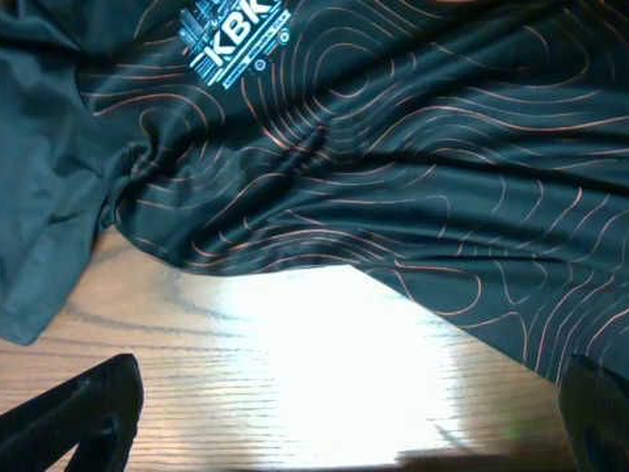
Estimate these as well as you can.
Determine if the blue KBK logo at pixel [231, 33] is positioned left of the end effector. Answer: Yes.
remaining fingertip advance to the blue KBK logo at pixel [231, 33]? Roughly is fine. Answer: Projected onto the approach axis, the distance from the fingertips to the blue KBK logo at pixel [231, 33] comes to 22 centimetres.
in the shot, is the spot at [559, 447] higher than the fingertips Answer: No.
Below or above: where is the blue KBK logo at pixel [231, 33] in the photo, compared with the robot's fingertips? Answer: The blue KBK logo at pixel [231, 33] appears above the robot's fingertips in the photo.
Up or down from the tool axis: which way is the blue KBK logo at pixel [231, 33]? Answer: For pointing at the blue KBK logo at pixel [231, 33], the required vertical shift in the gripper's own frame is up.
